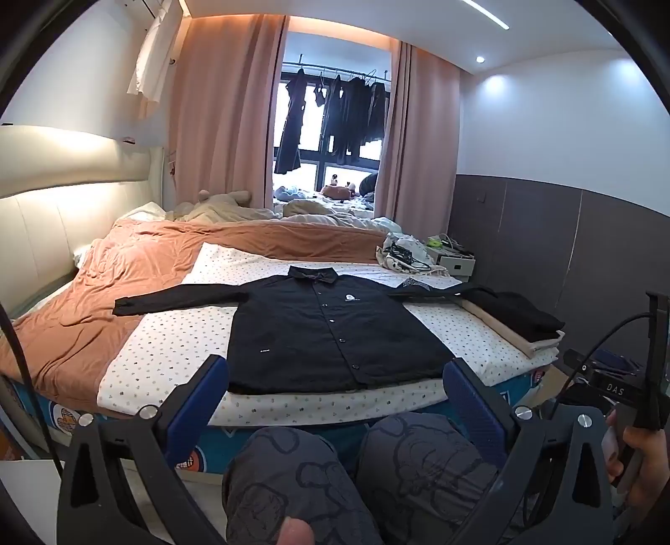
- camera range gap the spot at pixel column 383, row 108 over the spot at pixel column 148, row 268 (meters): 1.21
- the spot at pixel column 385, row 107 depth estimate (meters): 2.02
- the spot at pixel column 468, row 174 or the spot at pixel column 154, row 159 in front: spot at pixel column 154, row 159
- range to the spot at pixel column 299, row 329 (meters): 0.56
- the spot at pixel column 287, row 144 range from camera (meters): 2.12
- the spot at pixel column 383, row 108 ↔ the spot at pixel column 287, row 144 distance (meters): 0.98
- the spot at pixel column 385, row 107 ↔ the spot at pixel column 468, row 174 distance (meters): 1.01
